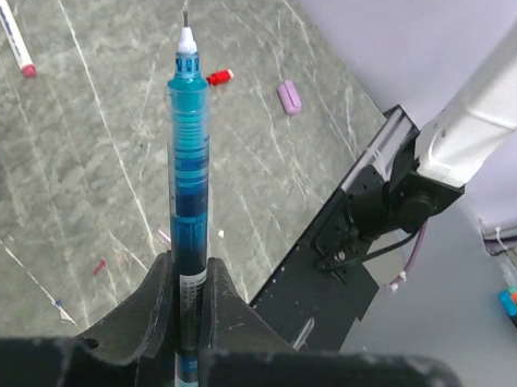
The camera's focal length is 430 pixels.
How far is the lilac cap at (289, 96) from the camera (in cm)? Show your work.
Actual size ≈ 4.6 cm
Edges: (283, 82), (296, 113)
Apparent size = √((296 − 283)² + (113 − 82)²) = 34 px
Depth = focal length × actual size ÷ apparent size = 430 × 4.6 ÷ 34 = 58.2 cm
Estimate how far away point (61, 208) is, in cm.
37.0
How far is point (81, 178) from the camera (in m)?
0.389
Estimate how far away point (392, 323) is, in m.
0.548
